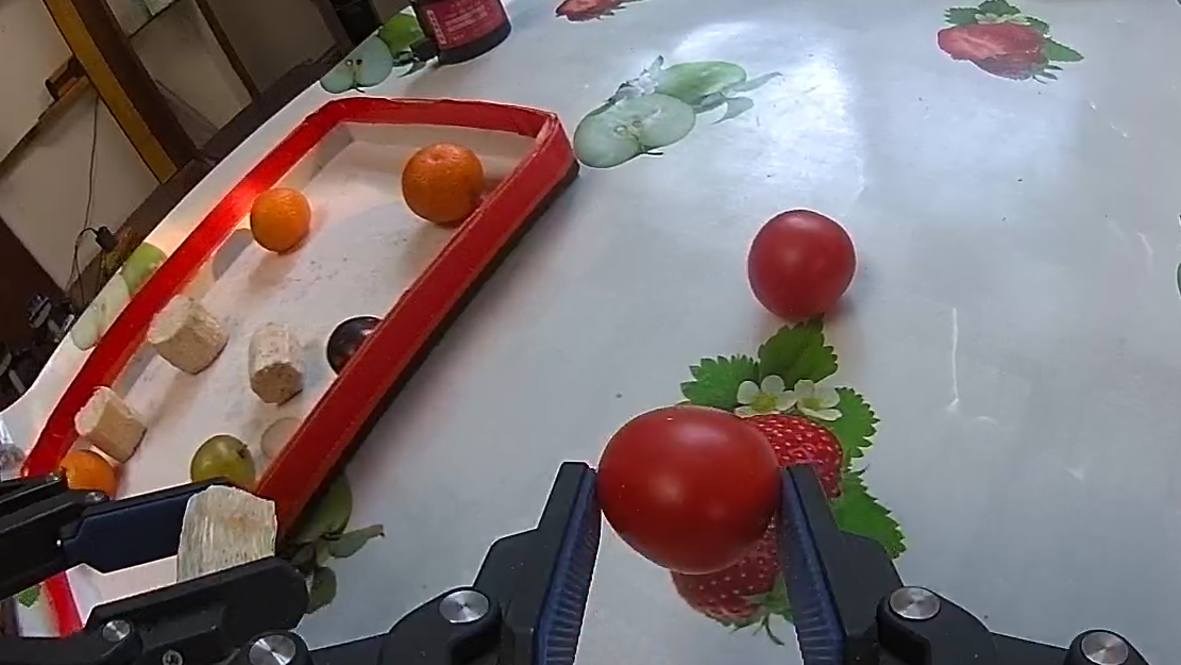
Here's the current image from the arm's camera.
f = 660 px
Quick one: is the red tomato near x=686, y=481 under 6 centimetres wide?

Yep.

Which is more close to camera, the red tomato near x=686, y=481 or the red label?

red tomato

